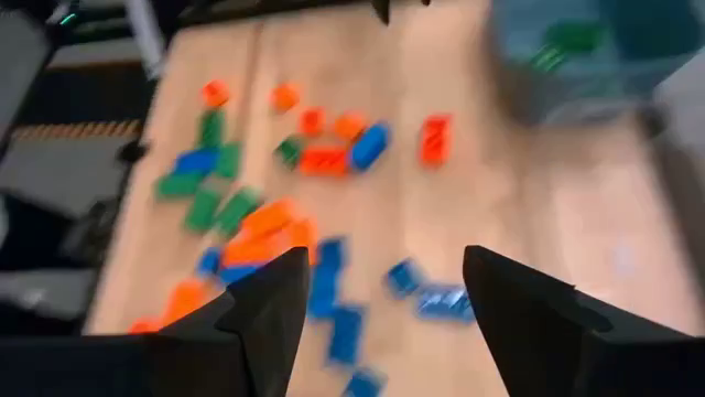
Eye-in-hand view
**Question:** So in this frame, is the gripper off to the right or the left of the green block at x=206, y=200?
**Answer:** Right.

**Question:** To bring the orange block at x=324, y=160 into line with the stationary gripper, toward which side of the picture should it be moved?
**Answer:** Right.

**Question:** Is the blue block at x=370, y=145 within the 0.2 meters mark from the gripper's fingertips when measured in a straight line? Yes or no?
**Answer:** No.

